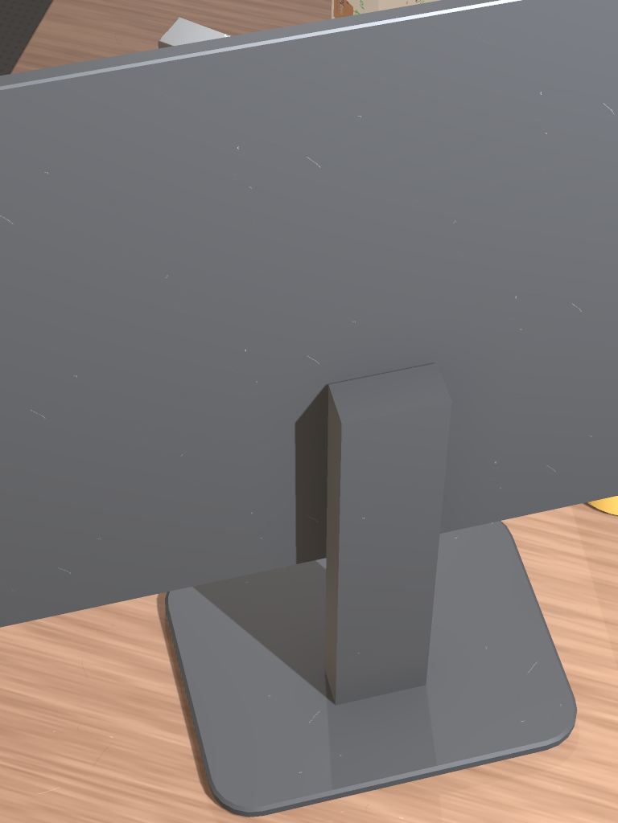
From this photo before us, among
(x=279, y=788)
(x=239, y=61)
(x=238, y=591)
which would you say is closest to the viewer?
(x=239, y=61)

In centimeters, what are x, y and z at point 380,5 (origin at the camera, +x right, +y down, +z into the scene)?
(4.8, -27.4, 137.2)

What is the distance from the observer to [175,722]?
3.913 feet

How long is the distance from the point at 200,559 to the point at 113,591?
49 millimetres

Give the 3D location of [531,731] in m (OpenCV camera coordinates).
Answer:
(0.129, 0.185, 1.178)

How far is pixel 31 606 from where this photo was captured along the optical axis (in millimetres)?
1077

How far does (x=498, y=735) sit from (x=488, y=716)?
0.014 meters

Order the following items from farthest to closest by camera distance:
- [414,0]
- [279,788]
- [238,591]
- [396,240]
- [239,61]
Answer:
[414,0] > [238,591] > [279,788] > [396,240] > [239,61]

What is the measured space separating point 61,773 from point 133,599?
0.123 metres

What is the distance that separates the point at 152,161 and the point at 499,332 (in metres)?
0.227

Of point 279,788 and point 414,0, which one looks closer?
point 279,788

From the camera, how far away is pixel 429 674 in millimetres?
1201

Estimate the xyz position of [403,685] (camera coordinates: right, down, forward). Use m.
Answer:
(0.055, 0.161, 1.191)

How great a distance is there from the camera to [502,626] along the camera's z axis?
1221mm

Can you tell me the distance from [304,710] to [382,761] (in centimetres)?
5.6

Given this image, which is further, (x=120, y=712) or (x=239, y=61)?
(x=120, y=712)

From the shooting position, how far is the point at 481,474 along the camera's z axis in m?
1.087

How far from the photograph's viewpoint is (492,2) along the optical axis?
2.704 ft

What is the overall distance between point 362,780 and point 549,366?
28.3 cm

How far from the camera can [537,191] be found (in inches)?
36.24

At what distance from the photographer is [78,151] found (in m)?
0.829

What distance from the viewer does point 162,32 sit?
156.0cm
